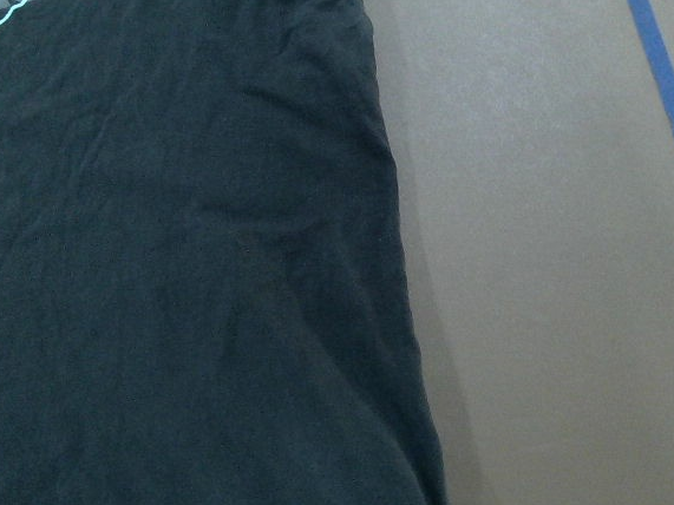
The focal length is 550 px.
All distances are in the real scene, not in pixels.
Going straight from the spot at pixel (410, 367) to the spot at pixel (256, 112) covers seven inches.
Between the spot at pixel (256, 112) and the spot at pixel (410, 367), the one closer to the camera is the spot at pixel (410, 367).
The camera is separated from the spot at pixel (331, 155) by twelve inches.
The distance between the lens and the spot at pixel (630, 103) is ten inches.
